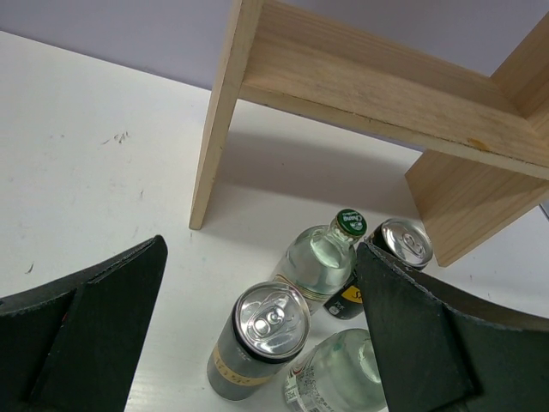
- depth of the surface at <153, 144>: 48.7 cm
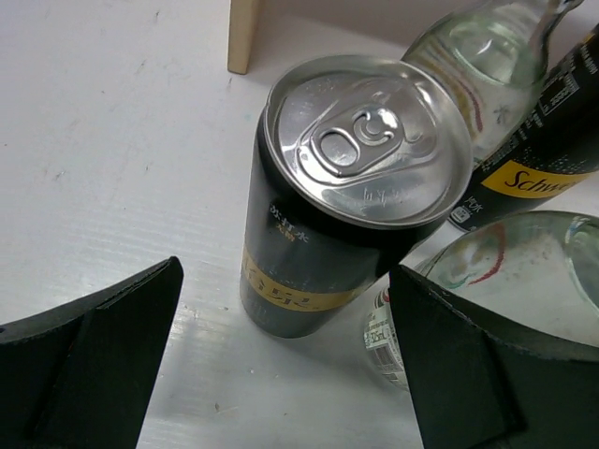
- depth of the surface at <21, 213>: 20.5 cm
